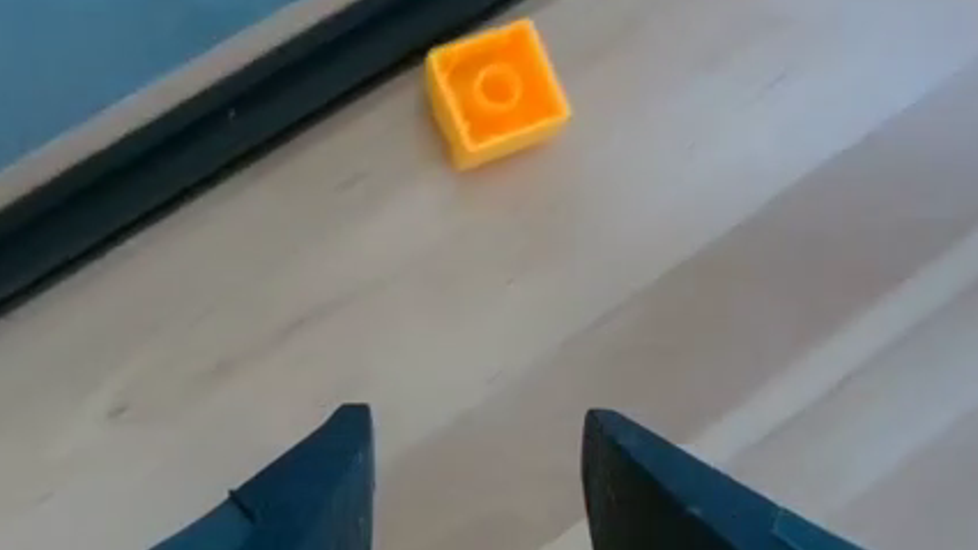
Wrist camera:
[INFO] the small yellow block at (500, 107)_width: 1.5 inches
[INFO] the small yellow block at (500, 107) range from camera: 8.6 inches
